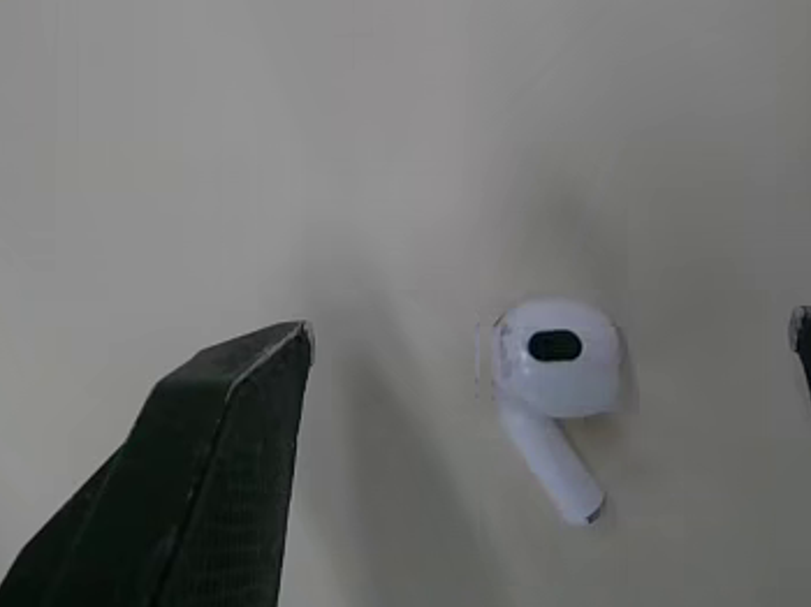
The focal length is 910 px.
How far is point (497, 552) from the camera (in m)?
0.122
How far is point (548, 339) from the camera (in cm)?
11.1
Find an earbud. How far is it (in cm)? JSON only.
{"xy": [554, 346], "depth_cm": 11.1}
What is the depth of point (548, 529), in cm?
12.1
